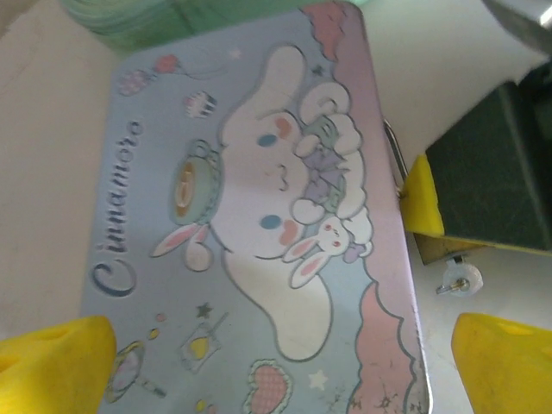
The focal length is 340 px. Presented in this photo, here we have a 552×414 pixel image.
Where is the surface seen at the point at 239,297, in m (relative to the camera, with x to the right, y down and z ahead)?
(-0.013, 0.033, 0.122)

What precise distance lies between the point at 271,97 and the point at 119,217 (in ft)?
0.273

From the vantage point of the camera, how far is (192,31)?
17.8 centimetres

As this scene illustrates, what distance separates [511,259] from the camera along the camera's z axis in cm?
16.7

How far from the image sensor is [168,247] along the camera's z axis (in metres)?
0.135

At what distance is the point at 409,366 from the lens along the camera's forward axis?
0.102 meters

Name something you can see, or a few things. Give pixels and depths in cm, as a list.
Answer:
- key (457,279): 16.8 cm

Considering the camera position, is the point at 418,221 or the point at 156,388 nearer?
the point at 156,388

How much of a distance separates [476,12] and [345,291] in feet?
0.689

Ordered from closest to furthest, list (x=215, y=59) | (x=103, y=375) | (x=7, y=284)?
(x=103, y=375), (x=215, y=59), (x=7, y=284)

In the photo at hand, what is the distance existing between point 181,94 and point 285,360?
12.3cm

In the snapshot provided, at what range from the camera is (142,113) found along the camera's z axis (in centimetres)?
16.1

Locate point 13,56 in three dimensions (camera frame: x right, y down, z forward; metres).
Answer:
(-0.268, -0.153, 0.343)

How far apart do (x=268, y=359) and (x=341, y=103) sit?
99 millimetres

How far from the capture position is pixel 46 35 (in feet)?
1.112

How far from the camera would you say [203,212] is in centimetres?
13.6

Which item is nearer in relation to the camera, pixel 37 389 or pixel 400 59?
pixel 37 389

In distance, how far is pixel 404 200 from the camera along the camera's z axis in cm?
15.5
